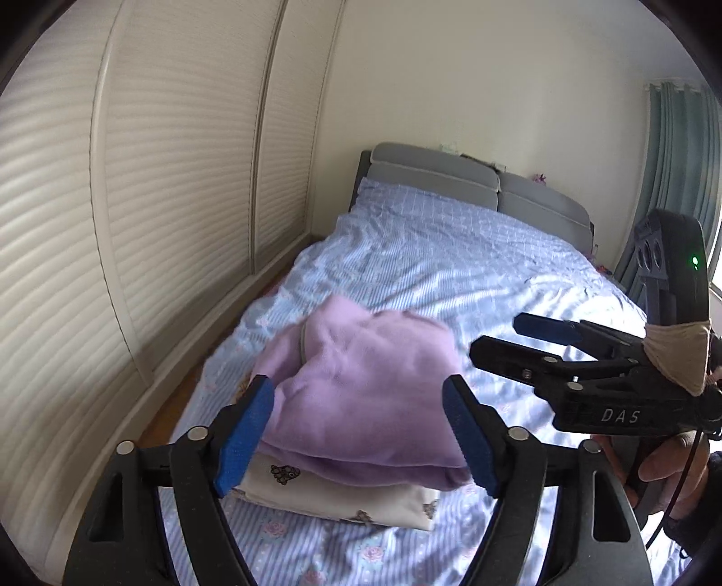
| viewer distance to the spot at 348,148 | 6.2 ft |
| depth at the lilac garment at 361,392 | 0.6 ft |
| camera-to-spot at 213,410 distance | 1.0 ft |
